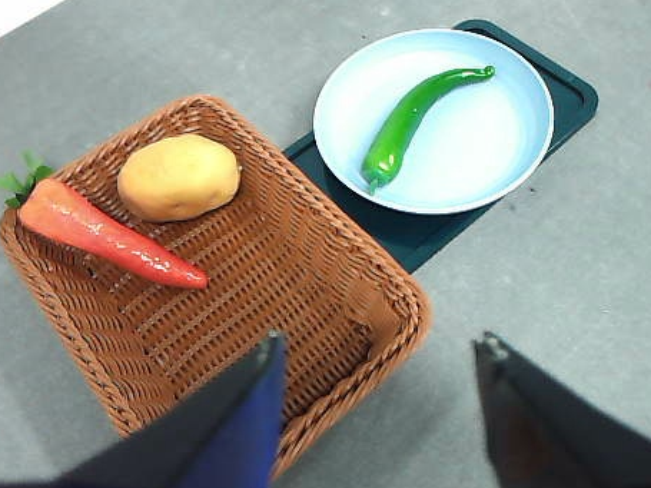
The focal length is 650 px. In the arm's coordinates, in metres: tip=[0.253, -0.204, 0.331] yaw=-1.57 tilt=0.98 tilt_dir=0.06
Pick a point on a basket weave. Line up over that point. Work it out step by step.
Basket weave: at (292, 266)
Going straight down, the gripper lands: below the image
Offset right in the image ≈ -0.098 m
Offset up in the image ≈ 0.210 m
Image right, in the arm's axes = (cos(yaw), sin(yaw)) = (cos(-1.57), sin(-1.57)) = (0.001, -1.000)
Image up, in the arm's axes = (-sin(yaw), cos(yaw)) = (1.000, 0.001)
Move = offset right · image right + offset up · image up = -0.098 · (0.001, -1.000) + 0.210 · (1.000, 0.001) = (0.210, 0.098) m
New position = tip + move = (0.253, -0.204) + (0.210, 0.098) = (0.463, -0.106) m
Length of the move = √(0.210² + 0.098²) = 0.232 m
Lined up before moving (within 0.02 m)? 0.232 ≥ 0.02, so no
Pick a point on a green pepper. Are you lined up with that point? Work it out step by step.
Green pepper: at (381, 165)
Going straight down, the gripper lands: below the image
Offset right in the image ≈ -0.027 m
Offset up in the image ≈ 0.290 m
Image right, in the arm's axes = (cos(yaw), sin(yaw)) = (cos(-1.57), sin(-1.57)) = (0.001, -1.000)
Image up, in the arm's axes = (-sin(yaw), cos(yaw)) = (1.000, 0.001)
Move = offset right · image right + offset up · image up = -0.027 · (0.001, -1.000) + 0.290 · (1.000, 0.001) = (0.290, 0.027) m
New position = tip + move = (0.253, -0.204) + (0.290, 0.027) = (0.543, -0.177) m
Length of the move = √(0.290² + 0.027²) = 0.291 m
Lined up (within 0.02 m)? 0.291 ≥ 0.02, so no
